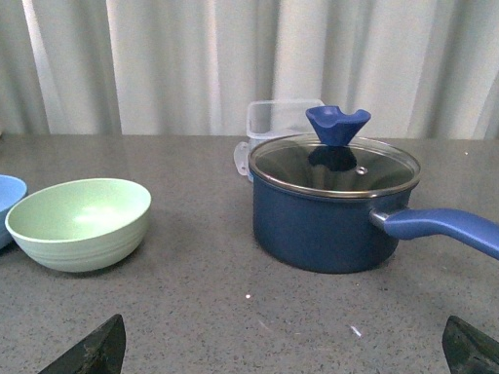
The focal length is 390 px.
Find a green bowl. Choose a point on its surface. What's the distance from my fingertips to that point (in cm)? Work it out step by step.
Where the fingertips would meet: pixel (274, 325), depth ≈ 10.0 cm
Green bowl: pixel (78, 226), depth ≈ 43.6 cm
Forward = object depth - fingertip depth = 43.6 - 10.0 = 33.6 cm
Right of the fingertips ≈ -19.5 cm
Down from the fingertips ≈ -3.6 cm
Distance = √(forward² + right² + down²) = √(33.6² + (-19.5)² + (-3.6)²) = 39.0 cm
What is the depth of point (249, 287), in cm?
36.6
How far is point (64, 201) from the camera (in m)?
0.427
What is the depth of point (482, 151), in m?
0.721
